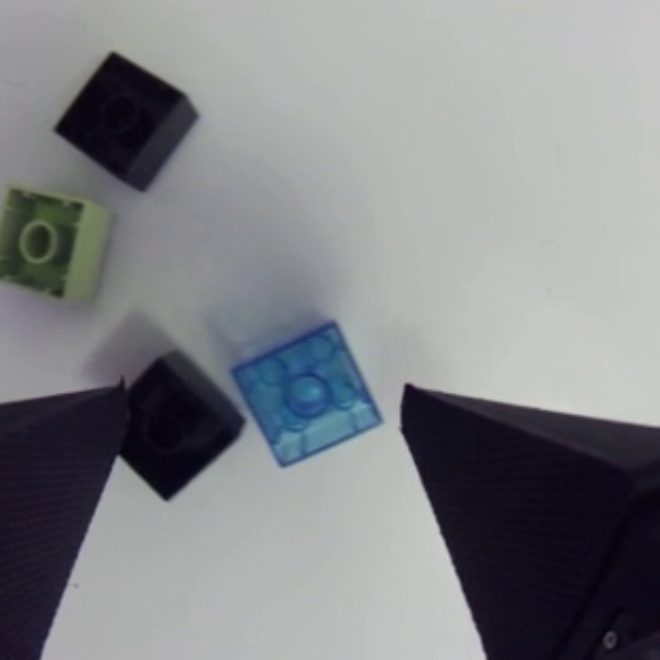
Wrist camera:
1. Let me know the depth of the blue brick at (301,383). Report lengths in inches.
5.1 inches
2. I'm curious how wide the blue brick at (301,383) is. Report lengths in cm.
3.1 centimetres
